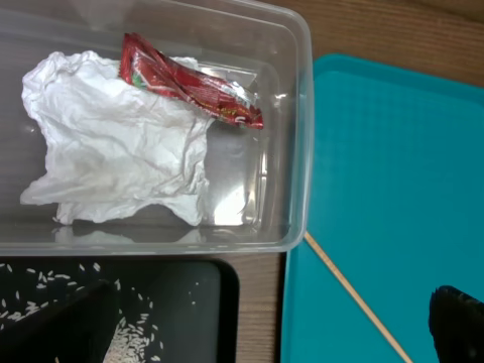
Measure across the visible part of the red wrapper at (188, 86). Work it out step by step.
True span ≈ 13.2 cm
Edge pixels: (122, 53), (262, 123)
Apparent span = √((262 − 122)² + (123 − 53)²) = 157 px
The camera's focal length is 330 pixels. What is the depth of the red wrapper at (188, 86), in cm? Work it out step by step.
Distance = focal length × true span / apparent span = 330 × 13.2 / 157 = 27.7 cm
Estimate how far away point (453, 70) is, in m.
0.437
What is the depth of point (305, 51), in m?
0.252
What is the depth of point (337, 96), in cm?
37.7
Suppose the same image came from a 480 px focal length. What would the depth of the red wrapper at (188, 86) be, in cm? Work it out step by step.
Distance = focal length × true span / apparent span = 480 × 13.2 / 157 = 40.4 cm
